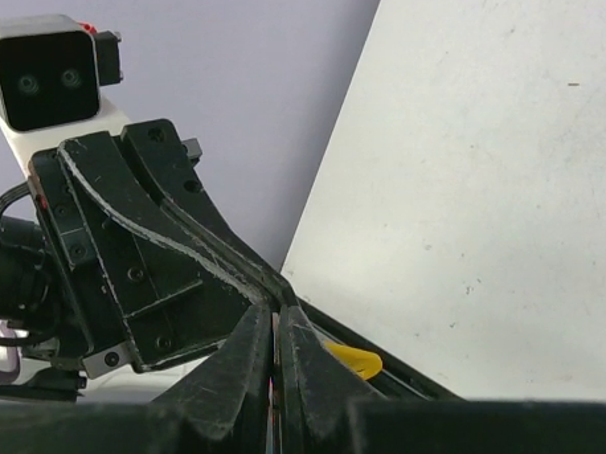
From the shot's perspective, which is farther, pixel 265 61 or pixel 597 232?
pixel 265 61

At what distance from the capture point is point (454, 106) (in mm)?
670

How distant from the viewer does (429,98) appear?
71.2 cm

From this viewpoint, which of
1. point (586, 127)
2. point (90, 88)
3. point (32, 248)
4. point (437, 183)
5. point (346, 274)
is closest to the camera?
point (90, 88)

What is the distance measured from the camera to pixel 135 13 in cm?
72.4

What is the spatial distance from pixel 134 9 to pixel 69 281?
2.044ft

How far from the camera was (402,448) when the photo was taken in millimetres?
32

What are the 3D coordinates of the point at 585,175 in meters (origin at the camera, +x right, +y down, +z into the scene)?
(0.270, -0.049, 0.508)

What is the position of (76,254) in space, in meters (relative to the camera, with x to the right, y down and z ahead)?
(-0.091, 0.011, 0.204)

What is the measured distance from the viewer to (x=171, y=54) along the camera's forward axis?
2.496ft

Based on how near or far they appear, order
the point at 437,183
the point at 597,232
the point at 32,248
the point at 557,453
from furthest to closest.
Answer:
the point at 437,183, the point at 597,232, the point at 32,248, the point at 557,453

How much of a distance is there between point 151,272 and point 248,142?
26.29 inches

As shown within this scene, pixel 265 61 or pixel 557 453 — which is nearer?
pixel 557 453

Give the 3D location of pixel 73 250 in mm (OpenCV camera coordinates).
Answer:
(-92, 9, 204)

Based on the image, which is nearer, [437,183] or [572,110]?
[572,110]

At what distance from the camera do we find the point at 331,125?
920mm

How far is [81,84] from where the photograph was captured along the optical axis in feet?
0.771

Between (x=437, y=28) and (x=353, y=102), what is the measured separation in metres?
0.169

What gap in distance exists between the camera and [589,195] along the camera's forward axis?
0.499m

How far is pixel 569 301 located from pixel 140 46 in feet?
2.059

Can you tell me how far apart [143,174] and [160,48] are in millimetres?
606

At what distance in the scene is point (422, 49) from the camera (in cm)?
75.1

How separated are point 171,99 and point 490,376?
57.0 centimetres
